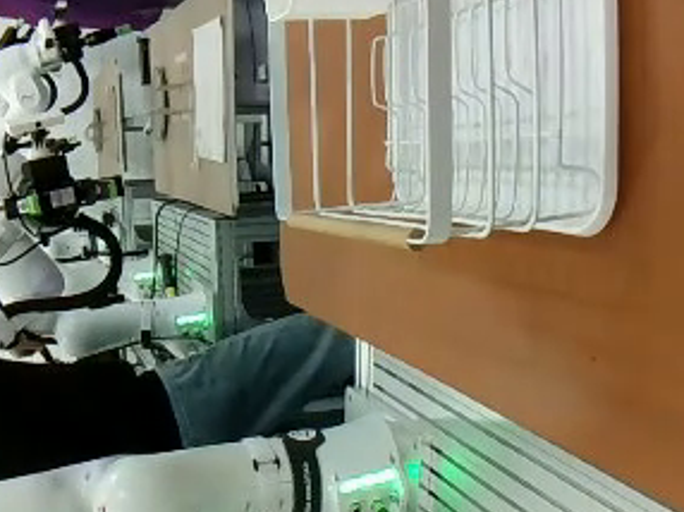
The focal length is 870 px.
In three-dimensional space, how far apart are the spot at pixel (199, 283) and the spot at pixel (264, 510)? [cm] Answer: 139.3 cm
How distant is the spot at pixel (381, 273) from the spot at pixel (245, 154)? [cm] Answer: 124.3 cm
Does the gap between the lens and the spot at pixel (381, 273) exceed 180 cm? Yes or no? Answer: No
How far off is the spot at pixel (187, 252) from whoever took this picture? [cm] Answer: 248.4 cm
